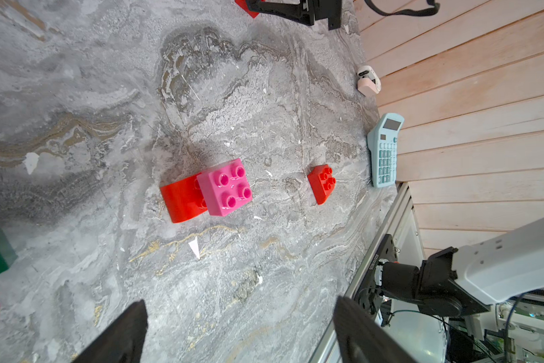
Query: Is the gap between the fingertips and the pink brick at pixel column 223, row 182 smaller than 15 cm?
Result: Yes.
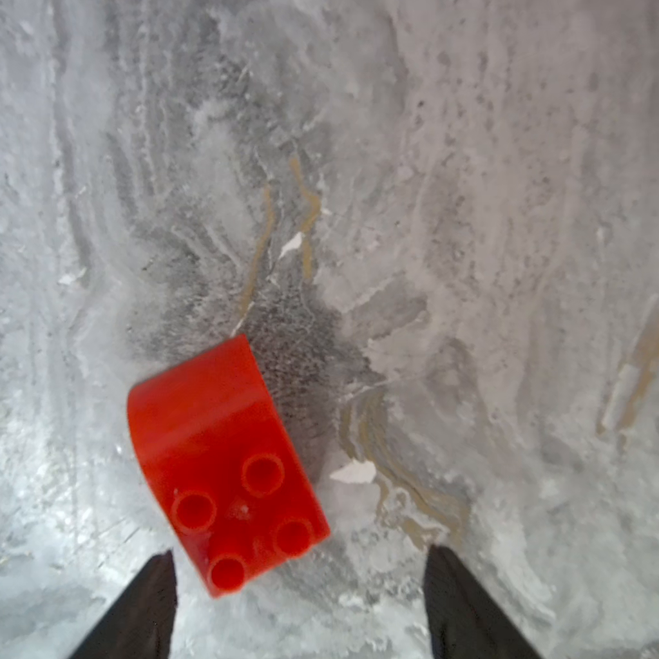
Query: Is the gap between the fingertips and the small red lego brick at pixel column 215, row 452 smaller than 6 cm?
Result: Yes.
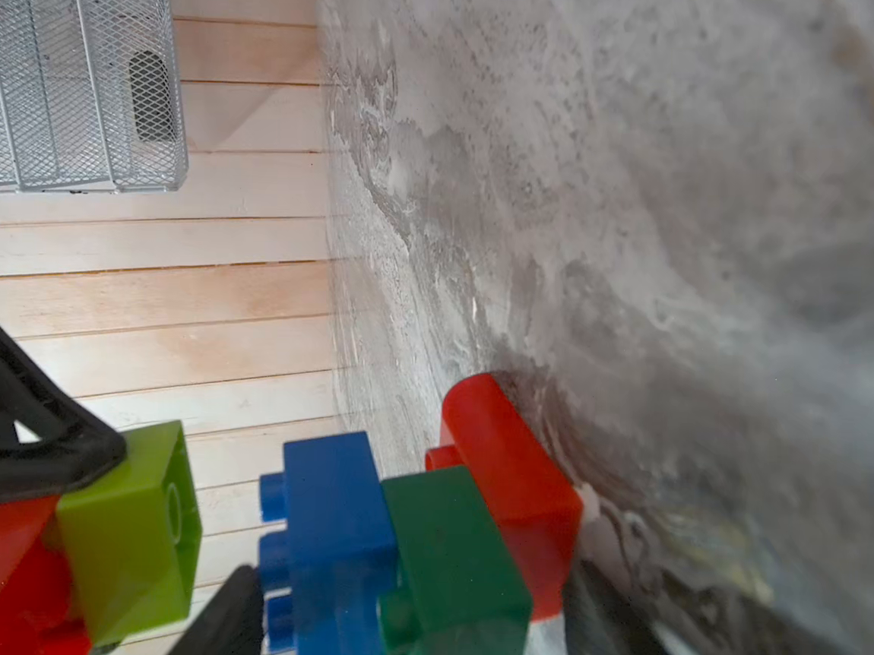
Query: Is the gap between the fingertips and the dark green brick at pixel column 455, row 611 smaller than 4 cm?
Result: Yes.
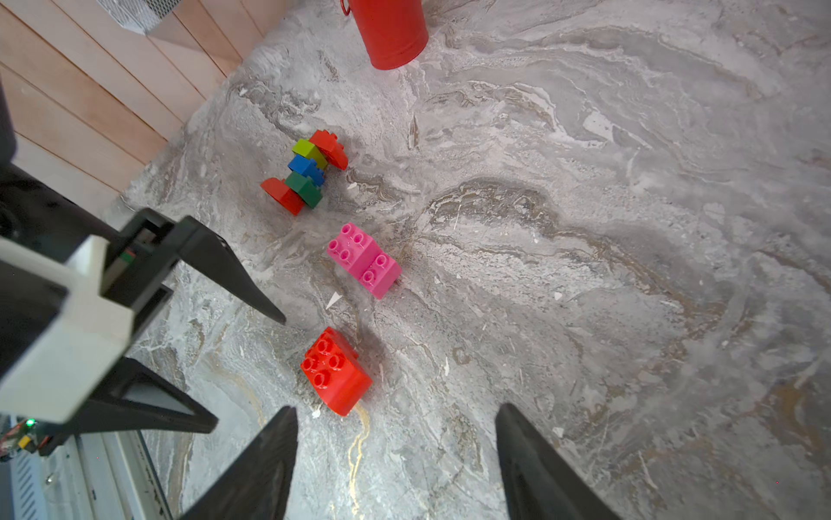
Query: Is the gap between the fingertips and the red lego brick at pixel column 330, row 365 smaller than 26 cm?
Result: Yes.
